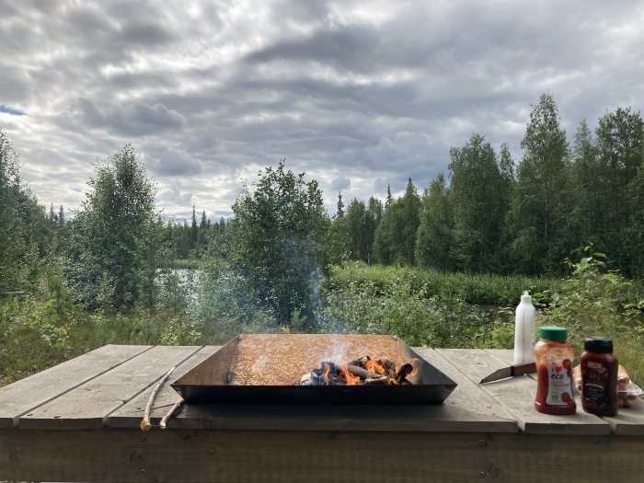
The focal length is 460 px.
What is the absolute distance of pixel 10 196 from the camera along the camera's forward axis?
42.1 feet

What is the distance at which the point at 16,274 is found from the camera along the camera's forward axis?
11.2 metres

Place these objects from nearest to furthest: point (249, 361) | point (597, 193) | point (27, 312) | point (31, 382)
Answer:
point (31, 382)
point (249, 361)
point (27, 312)
point (597, 193)

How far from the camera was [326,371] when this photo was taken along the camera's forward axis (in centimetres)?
187

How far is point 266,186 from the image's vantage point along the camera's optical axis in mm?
5176

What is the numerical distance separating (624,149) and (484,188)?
21.4 feet

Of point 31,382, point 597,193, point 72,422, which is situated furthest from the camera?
point 597,193

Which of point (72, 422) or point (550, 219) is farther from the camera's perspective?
point (550, 219)

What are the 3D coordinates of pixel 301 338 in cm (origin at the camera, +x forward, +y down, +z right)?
(258, 54, -12)

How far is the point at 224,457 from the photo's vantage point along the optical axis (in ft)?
4.86

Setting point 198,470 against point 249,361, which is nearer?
point 198,470

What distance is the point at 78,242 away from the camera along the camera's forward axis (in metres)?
10.1

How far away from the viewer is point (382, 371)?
1873 mm

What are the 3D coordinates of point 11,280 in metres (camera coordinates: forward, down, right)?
(11.07, 0.93, -7.47)

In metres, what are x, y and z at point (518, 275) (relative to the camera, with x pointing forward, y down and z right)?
(21.09, 1.56, 9.01)

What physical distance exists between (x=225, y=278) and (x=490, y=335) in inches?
122

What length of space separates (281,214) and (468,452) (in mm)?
3897

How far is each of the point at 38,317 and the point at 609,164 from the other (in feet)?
73.1

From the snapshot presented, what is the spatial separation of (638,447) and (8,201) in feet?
49.0

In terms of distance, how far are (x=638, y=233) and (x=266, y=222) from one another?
19.1 m

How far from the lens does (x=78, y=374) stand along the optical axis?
2.05 metres

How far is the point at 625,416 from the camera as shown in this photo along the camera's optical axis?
1.52 meters
